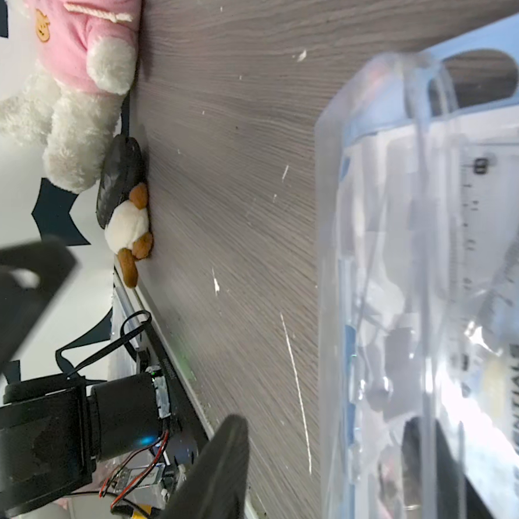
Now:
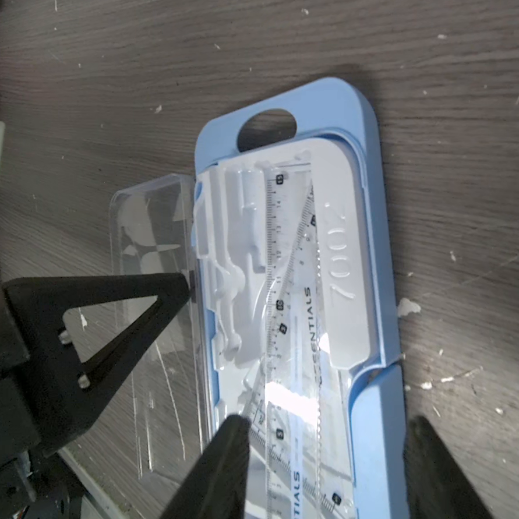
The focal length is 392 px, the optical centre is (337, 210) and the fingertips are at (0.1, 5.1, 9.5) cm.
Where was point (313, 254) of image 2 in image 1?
out of view
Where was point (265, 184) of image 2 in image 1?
[459, 172]
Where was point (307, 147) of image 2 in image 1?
out of view
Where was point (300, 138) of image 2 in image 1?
out of view
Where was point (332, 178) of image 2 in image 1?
out of view
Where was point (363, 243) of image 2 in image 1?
out of view
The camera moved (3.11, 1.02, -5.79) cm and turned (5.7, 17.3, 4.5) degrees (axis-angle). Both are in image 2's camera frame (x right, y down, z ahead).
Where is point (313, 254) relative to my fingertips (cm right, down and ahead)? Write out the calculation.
In image 1: out of view, so can't triangulate
Depth ≈ 15.9 cm
Right of the camera = (x - centre x) · depth / focal length = (313 - 337) · 15.9 / 392 = -1.0 cm
Down from the camera = (y - centre y) · depth / focal length = (254 - 210) · 15.9 / 392 = 1.8 cm
Offset = (right, down, depth) - fingertips = (-1.0, 1.8, 15.9) - (0.1, 5.1, 9.5) = (-1.1, -3.3, 6.4) cm
If I closed now, would that point be between the fingertips? no
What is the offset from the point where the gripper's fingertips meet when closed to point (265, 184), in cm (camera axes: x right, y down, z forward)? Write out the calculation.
In image 1: (459, 172)
Lens distortion: small
Corrected for the turn = (459, 172) rotated by (-5.7, -17.3, -4.5) degrees = (335, 208)
Parallax in x = 335 - 265 = 70 px
Pixels from centre = 335 - 337 = -2 px
Depth = (focal length · move right - pixels from centre · move ahead) / parallax = (392 · 3.11 - (-2) · (-5.79)) / 70 = (1219.12 - 11.58) / 70 = 1207.54 / 70 = 17.3 cm
Right of the camera = (x - centre x) · depth / focal length = (265 - 337) · 17.3 / 392 = -3.2 cm
Down from the camera = (y - centre y) · depth / focal length = (184 - 210) · 17.3 / 392 = -1.1 cm
Offset = (right, down, depth) - fingertips = (-3.2, -1.1, 17.3) - (0.1, 5.1, 9.5) = (-3.3, -6.2, 7.8) cm
If I closed now, would that point be between the fingertips? no
